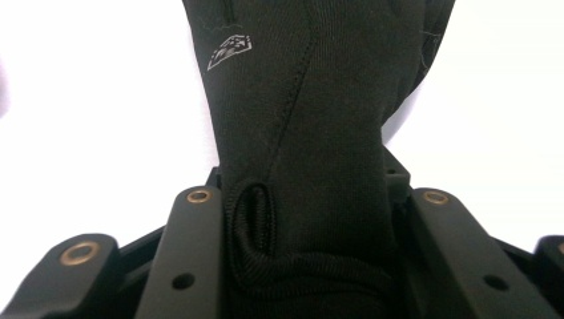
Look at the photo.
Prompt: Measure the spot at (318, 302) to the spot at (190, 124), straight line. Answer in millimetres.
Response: 94 millimeters.

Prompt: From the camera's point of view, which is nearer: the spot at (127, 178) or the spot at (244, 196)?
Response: The spot at (244, 196).

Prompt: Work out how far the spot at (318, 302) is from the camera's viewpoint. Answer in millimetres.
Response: 65 millimeters.

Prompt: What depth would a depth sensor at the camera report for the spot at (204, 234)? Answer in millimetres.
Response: 63 millimeters.

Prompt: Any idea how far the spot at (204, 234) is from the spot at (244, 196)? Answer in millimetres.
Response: 15 millimeters.

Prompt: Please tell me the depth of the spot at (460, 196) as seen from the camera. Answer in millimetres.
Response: 123 millimeters.

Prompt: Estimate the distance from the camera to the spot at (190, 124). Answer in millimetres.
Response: 129 millimeters.

